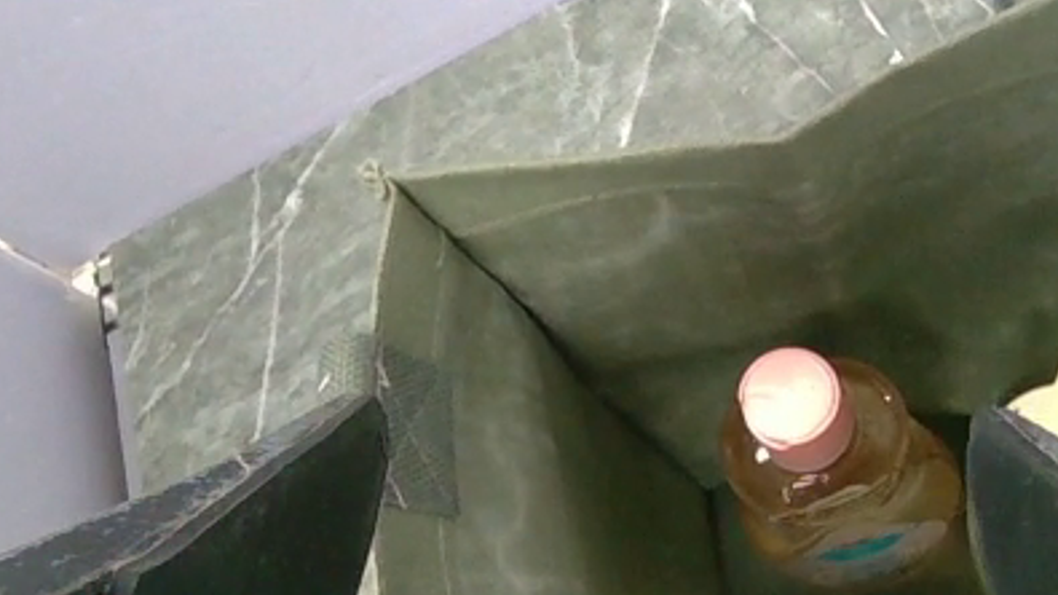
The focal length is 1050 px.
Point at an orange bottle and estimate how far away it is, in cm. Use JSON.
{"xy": [850, 489], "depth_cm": 33.9}
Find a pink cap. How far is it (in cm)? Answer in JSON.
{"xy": [796, 408], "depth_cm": 30.9}
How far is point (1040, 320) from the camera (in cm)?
39.0
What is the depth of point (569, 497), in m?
0.306
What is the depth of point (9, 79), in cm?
57.2
